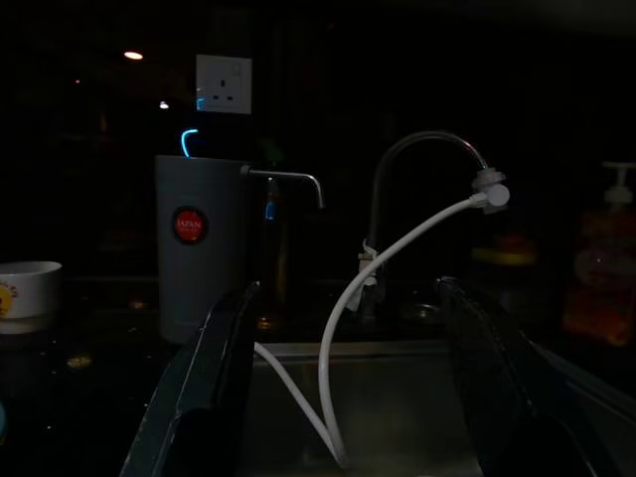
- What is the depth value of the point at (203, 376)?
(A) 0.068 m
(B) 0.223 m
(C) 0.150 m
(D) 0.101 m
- A
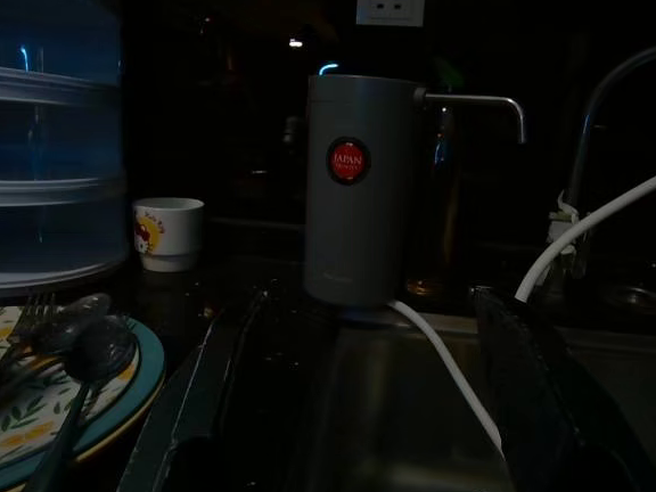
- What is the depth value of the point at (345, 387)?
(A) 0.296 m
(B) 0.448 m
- B
